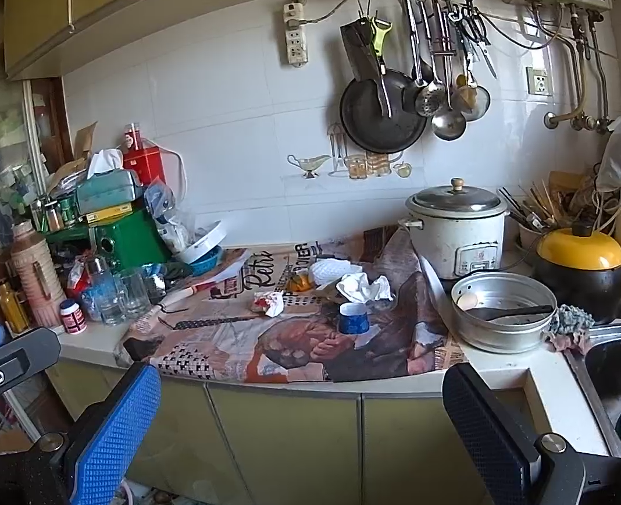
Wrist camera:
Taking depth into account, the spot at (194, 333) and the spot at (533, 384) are 69.4 cm apart.
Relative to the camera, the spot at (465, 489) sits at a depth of 68.4 cm.
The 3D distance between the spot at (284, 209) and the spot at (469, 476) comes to 90.8 cm.
